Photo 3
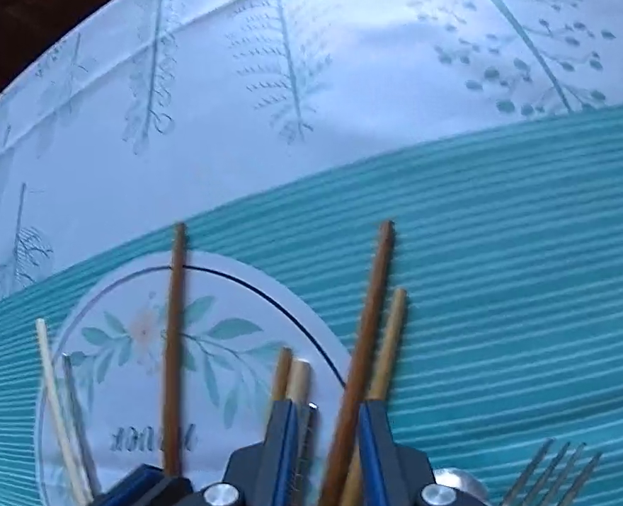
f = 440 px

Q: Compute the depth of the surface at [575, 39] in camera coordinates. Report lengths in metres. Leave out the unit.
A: 0.143
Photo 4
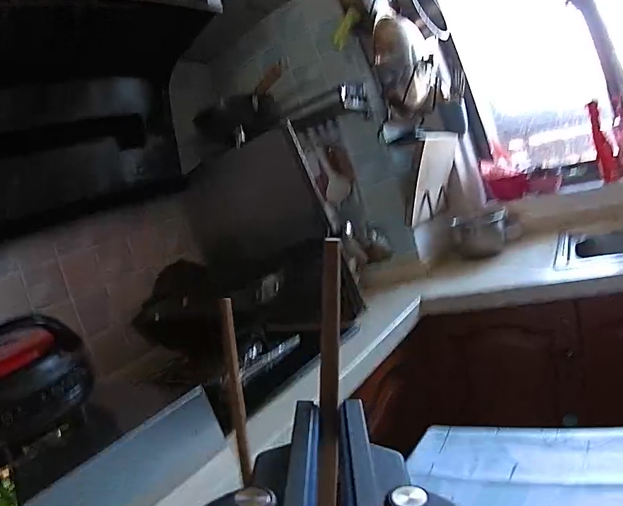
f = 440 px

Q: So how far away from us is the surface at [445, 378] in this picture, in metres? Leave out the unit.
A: 0.940
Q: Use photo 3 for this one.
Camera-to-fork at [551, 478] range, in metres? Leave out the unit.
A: 0.105
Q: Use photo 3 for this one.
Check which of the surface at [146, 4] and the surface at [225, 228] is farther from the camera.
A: surface at [146, 4]
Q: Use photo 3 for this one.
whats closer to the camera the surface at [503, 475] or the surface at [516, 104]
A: surface at [503, 475]
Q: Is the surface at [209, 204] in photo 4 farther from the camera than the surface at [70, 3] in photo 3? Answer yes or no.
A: Yes
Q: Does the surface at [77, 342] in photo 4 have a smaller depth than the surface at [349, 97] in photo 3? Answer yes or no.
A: No
